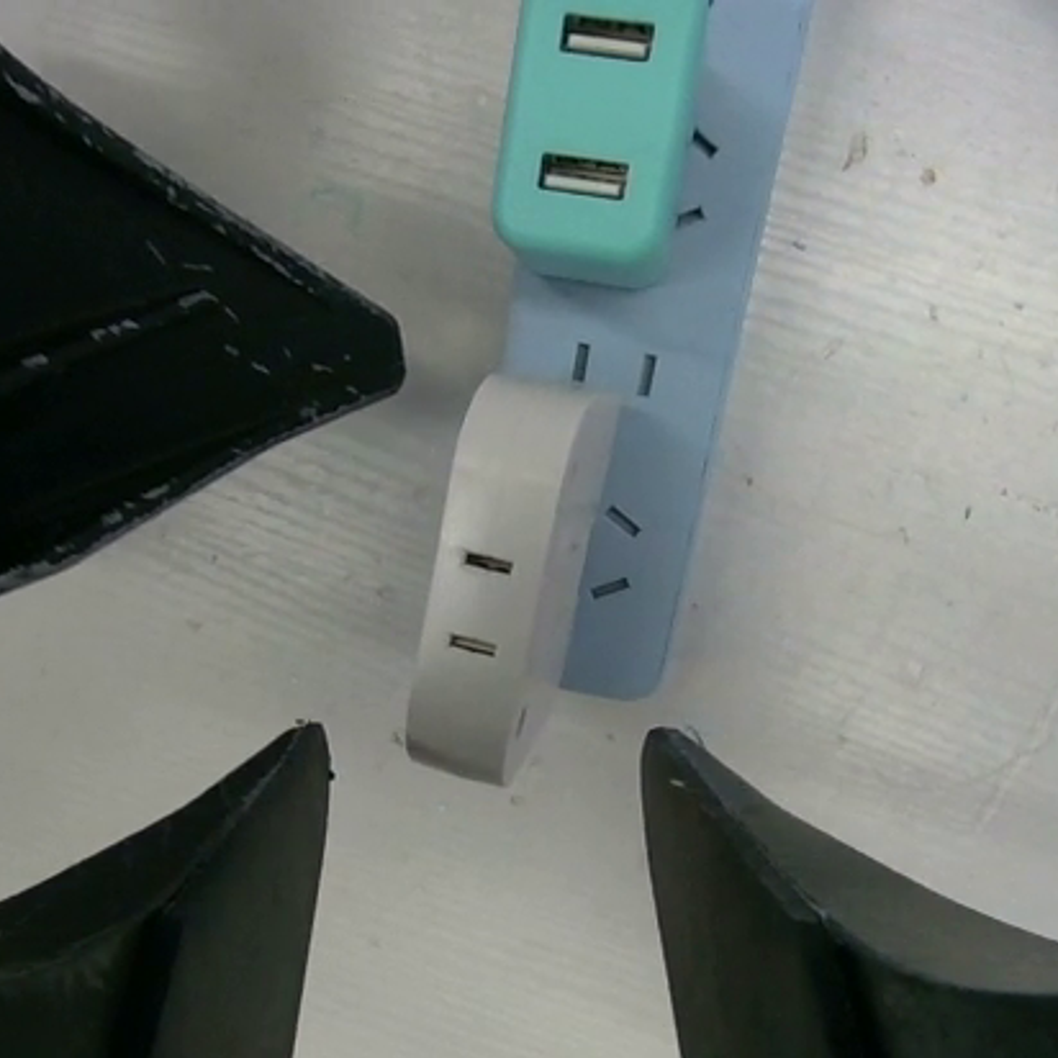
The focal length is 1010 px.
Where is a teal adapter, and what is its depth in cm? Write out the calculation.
Position in the image: (607, 70)
Edges: (507, 121), (690, 148)
Size in pixels = sqrt((690 - 507)^2 + (148 - 121)^2) = 185 px
Physical size ≈ 2.6 cm
Depth = focal length * physical size / size in pixels = 1010 * 2.6 / 185 = 14.2 cm
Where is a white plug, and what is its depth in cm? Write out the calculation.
Position in the image: (537, 442)
Edges: (461, 774), (548, 385)
Size in pixels = sqrt((548 - 461)^2 + (774 - 385)^2) = 399 px
Physical size ≈ 6.0 cm
Depth = focal length * physical size / size in pixels = 1010 * 6.0 / 399 = 15.2 cm
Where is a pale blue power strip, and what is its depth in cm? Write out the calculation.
Position in the image: (658, 345)
Edges: (513, 306), (736, 355)
Size in pixels = sqrt((736 - 513)^2 + (355 - 306)^2) = 228 px
Physical size ≈ 4.2 cm
Depth = focal length * physical size / size in pixels = 1010 * 4.2 / 228 = 18.6 cm
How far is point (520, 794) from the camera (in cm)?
24.6
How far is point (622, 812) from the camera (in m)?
0.243
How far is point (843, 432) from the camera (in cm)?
21.3
